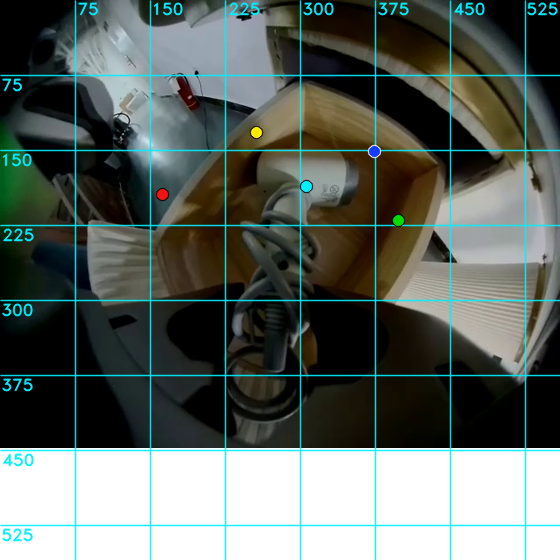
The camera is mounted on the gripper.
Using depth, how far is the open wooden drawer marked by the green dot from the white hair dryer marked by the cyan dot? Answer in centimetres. 12.7
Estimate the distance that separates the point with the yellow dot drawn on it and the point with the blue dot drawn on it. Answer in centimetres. 17.1
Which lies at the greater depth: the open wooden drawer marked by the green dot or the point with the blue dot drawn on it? point with the blue dot drawn on it
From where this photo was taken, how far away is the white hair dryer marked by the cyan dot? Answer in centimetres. 14.8
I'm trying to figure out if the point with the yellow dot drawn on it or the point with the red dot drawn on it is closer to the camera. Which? point with the yellow dot drawn on it
